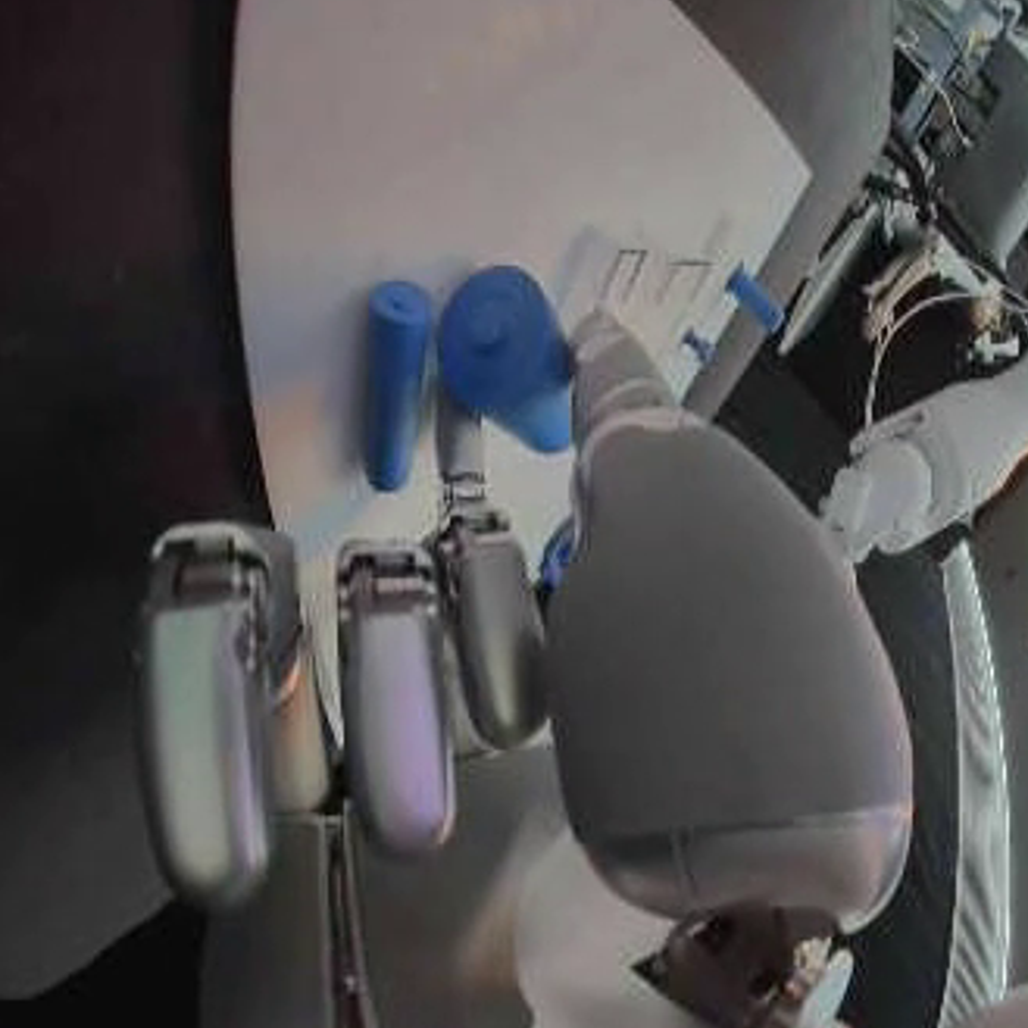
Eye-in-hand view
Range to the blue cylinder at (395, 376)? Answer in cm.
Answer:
Around 9.0 cm.
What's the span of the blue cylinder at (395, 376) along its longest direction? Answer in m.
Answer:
It's about 0.047 m long.
